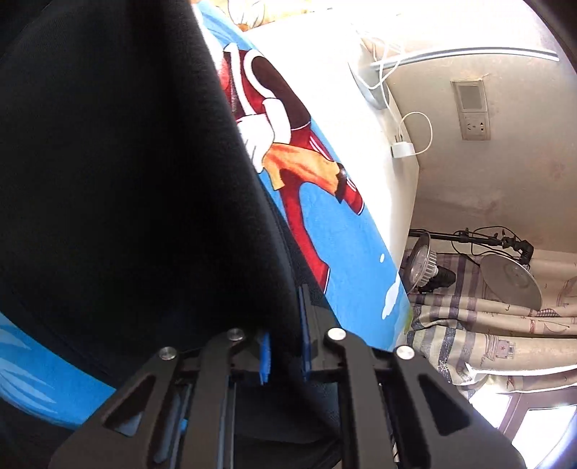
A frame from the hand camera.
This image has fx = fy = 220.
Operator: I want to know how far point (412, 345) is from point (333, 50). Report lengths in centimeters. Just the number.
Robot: 66.7
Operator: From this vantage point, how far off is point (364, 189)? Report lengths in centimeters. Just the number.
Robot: 31.5
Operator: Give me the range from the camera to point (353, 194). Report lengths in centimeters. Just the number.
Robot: 22.7
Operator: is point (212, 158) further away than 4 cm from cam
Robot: Yes
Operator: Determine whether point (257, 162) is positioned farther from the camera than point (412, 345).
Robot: No
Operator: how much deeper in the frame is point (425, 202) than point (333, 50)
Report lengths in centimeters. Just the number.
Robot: 42.2
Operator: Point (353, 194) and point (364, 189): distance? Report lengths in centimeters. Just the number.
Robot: 10.2
